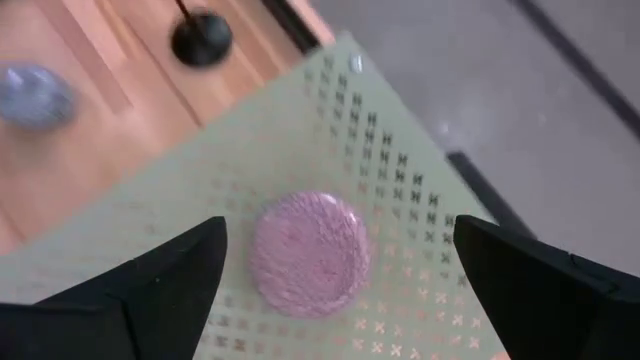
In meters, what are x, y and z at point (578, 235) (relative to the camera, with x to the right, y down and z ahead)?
(0.956, 0.210, 1.176)

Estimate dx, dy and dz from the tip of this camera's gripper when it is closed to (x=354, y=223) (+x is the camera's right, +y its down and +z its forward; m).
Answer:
(0.012, 0.009, 0.089)

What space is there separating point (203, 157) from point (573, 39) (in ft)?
5.434

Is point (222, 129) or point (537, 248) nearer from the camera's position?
point (537, 248)

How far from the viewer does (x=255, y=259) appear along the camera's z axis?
0.195 metres

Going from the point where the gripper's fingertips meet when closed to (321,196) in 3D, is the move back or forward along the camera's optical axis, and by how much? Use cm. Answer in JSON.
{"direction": "forward", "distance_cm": 9.1}

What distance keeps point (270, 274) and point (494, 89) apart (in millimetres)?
1356

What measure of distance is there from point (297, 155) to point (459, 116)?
120.3cm

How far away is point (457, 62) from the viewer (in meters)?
1.284

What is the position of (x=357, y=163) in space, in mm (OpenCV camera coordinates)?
(25, -9, 205)

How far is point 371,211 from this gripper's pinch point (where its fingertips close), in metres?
0.095

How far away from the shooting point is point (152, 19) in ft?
1.225

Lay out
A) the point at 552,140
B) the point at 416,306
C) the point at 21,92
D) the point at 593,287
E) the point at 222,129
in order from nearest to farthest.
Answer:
the point at 593,287, the point at 416,306, the point at 222,129, the point at 21,92, the point at 552,140

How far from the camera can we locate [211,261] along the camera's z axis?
3.61 inches

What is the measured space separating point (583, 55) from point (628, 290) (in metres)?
1.675

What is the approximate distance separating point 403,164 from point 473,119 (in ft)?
3.922

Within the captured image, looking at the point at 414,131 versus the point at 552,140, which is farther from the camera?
the point at 552,140

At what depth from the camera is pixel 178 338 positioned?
7.5 centimetres

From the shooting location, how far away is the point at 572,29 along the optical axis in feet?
4.303

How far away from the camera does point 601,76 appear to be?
1278mm

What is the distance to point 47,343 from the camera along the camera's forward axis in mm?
42

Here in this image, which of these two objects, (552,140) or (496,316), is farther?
(552,140)

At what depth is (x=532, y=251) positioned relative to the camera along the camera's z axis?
0.255ft

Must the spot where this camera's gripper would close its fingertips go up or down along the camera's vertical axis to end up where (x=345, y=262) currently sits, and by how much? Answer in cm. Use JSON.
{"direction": "down", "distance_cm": 3.2}

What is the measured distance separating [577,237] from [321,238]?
1.376 meters

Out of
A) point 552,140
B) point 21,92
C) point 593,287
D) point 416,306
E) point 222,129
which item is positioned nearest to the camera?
point 593,287

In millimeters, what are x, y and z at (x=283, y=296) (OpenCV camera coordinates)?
(-20, 70, 191)
